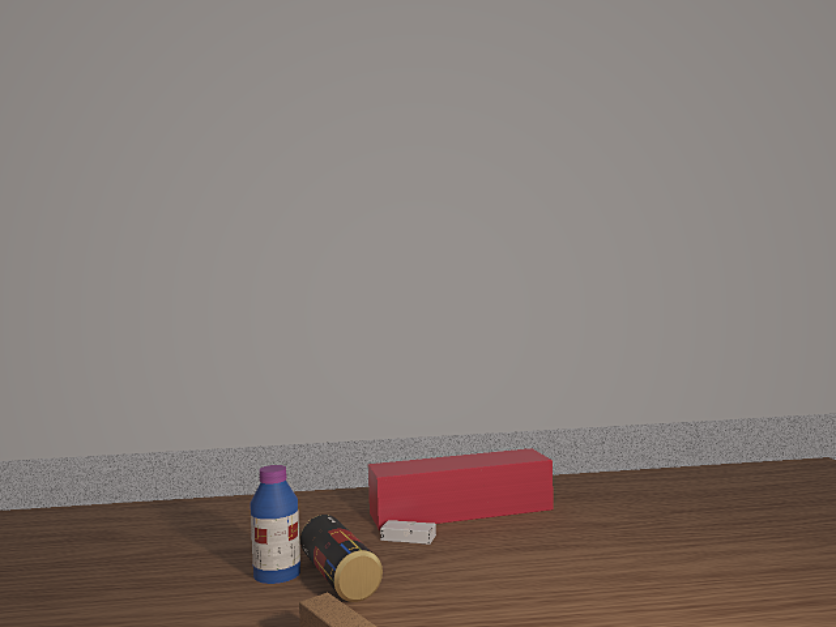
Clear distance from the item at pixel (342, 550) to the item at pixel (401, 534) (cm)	5.9
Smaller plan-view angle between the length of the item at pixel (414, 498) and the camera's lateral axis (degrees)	14
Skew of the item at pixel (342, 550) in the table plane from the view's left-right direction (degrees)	65
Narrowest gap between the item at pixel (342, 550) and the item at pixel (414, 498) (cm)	8.3
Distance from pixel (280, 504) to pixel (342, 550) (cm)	9.2
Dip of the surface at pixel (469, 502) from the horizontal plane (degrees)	90
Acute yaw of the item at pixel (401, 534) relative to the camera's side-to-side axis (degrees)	16
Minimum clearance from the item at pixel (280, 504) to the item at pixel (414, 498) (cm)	13.8
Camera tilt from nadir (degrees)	87
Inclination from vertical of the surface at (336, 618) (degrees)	89
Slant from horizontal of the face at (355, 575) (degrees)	90
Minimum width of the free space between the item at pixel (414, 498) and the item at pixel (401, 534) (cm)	0.9
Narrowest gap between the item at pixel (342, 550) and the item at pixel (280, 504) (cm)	0.6
